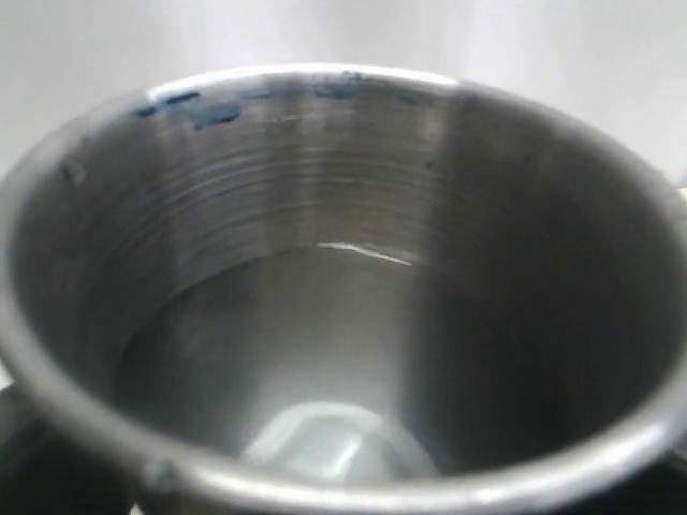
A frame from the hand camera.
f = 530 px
How far apart, point to point, are the surface at (313, 309) and the surface at (390, 337)? Report lengths in mm. Answer: 21 millimeters
Would you say the surface at (671, 113) lies more than 680 millimeters from where the camera is? Yes or no? Answer: No
Who's closer to the camera, the surface at (668, 129) or the surface at (313, 309)? Answer: The surface at (313, 309)
How much more distant from the viewpoint is the surface at (595, 16) than the surface at (390, 337)? Report lengths in mm. Answer: 117 millimeters
camera to the surface at (335, 308) distance pls
Report lengths in mm. Answer: 141 millimeters
What's the 3D distance the surface at (671, 113) to the surface at (668, 129)? Report lengths in mm. Answer: 11 millimeters
